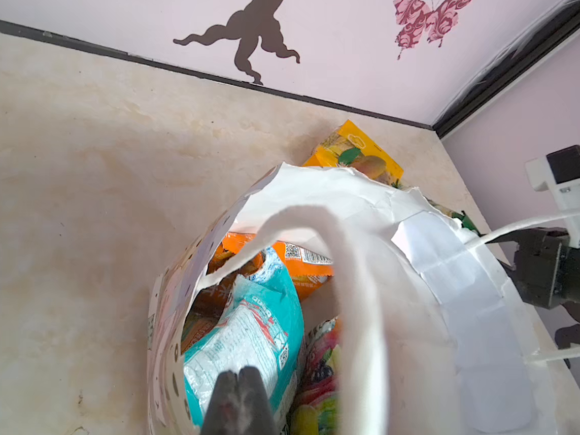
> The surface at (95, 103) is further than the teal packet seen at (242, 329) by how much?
0.237 m
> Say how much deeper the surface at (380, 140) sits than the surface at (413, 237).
0.521 m
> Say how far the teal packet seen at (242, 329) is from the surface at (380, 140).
0.658 m
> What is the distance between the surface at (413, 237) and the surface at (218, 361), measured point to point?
0.157 m
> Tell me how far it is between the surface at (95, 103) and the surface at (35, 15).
0.166 m
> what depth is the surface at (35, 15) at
0.438 m
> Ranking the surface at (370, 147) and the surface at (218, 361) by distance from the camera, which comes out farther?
the surface at (370, 147)
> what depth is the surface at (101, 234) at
0.366 m
